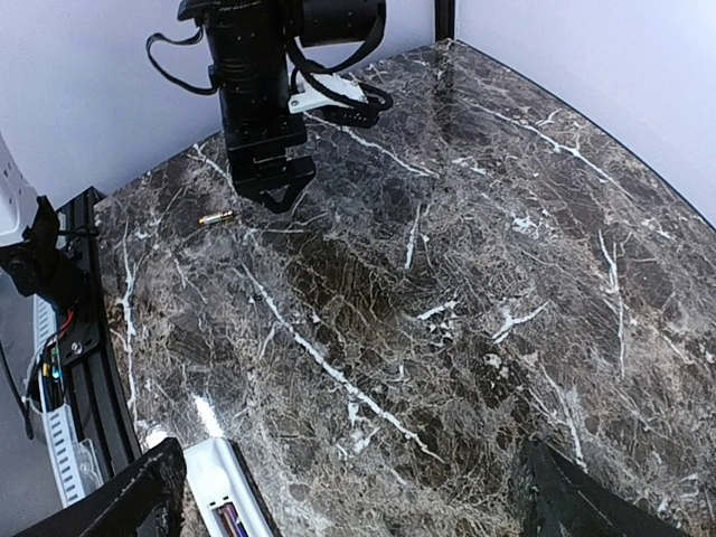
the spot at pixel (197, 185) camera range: 488 mm
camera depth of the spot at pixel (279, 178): 299 mm
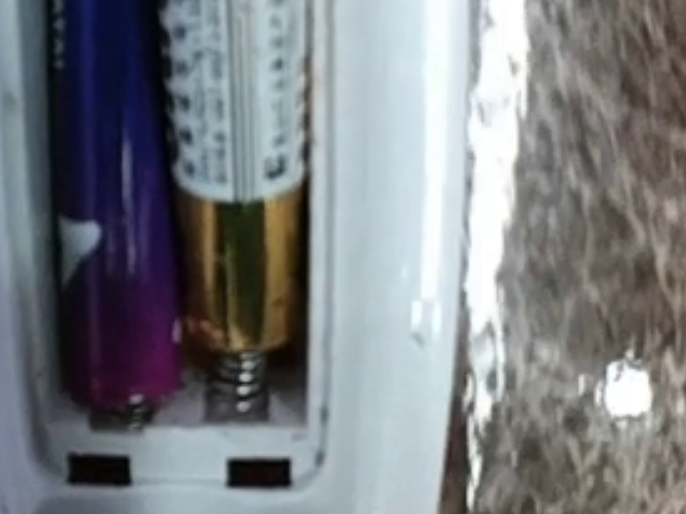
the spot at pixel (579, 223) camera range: 91 mm
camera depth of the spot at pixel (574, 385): 97 mm
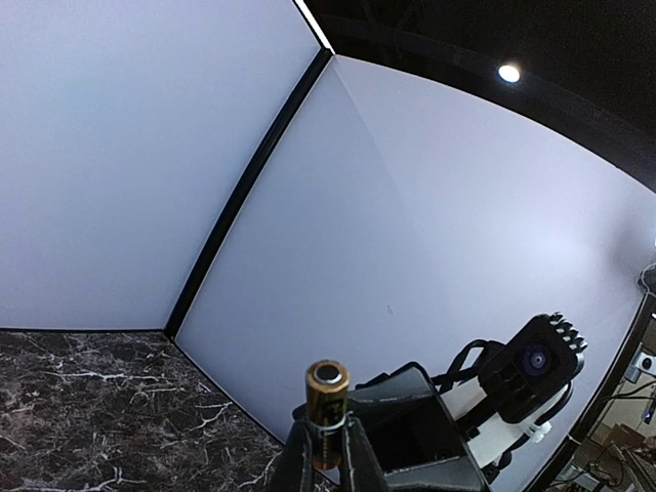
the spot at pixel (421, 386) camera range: 170 mm
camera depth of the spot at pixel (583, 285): 591 mm
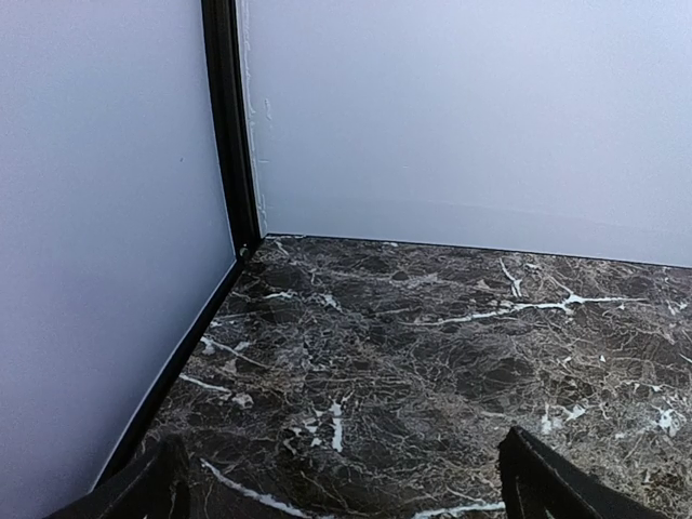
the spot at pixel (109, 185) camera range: 247 mm
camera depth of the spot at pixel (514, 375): 258 mm
